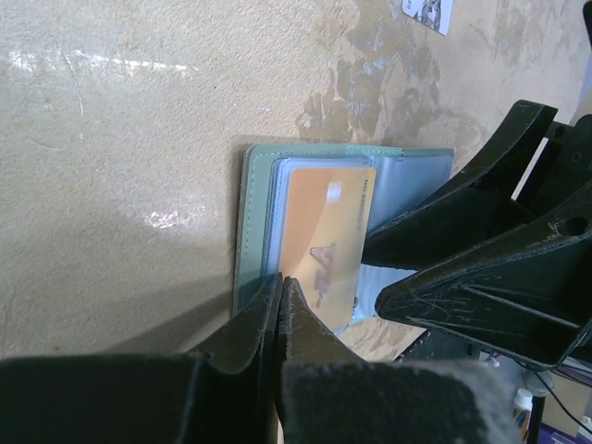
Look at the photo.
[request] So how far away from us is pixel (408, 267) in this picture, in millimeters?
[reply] Maybe 201 millimeters.
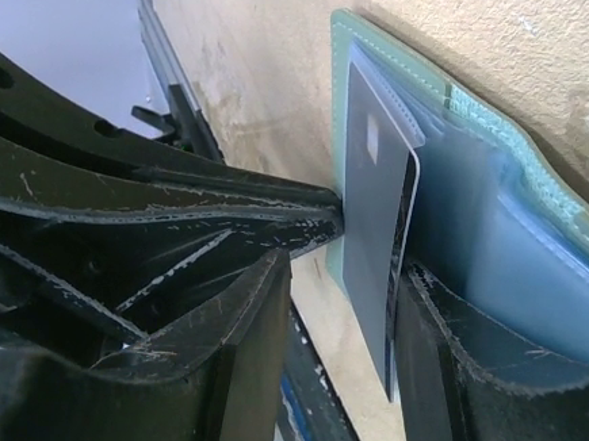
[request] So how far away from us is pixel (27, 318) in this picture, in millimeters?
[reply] Maybe 172 millimeters.
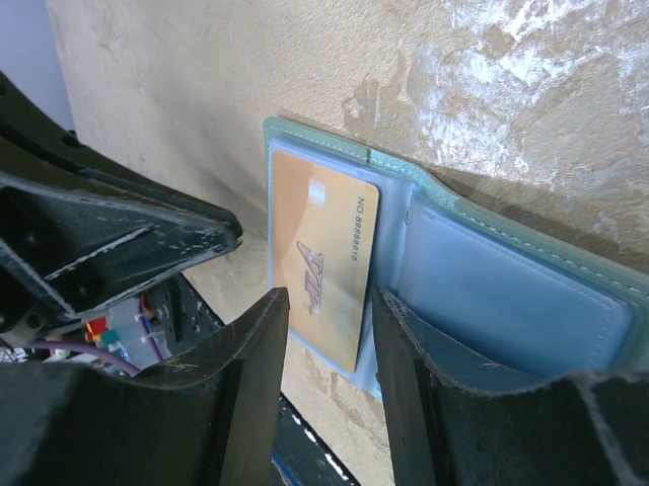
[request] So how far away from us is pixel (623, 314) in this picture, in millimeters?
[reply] Maybe 82 millimeters.
